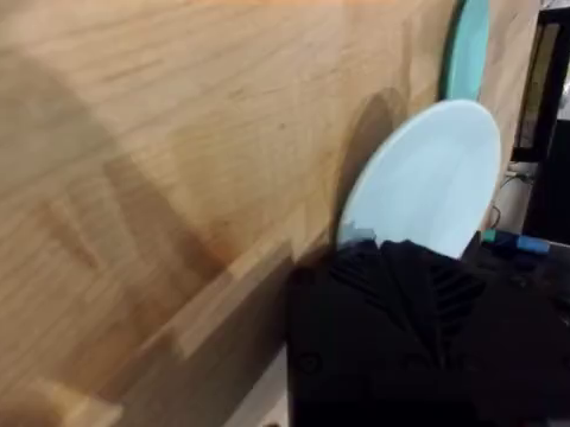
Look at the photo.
The distance from the surface at (29, 241) to the plate at (432, 178) is 17.2 centimetres.
Weighing the plate at (432, 178) against the surface at (175, 89) for camera distance, the nearer is the surface at (175, 89).
In this image, the depth of the surface at (393, 331) is roughly 13.6 centimetres.
